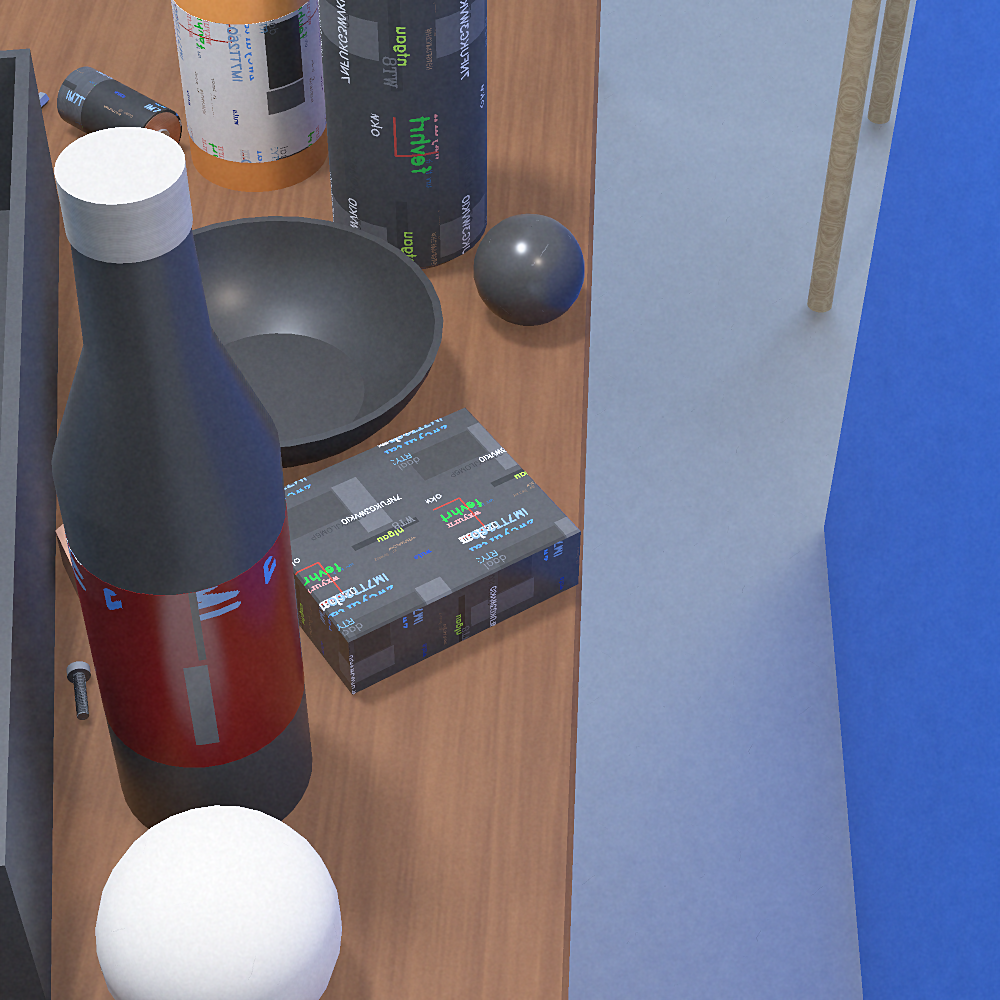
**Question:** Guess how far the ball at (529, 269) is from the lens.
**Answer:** 74.4 centimeters

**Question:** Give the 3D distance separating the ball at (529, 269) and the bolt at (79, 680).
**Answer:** 22.9 centimeters

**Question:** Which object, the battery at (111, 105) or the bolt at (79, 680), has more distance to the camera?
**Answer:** The battery

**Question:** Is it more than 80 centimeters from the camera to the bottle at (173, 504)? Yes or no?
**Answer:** No

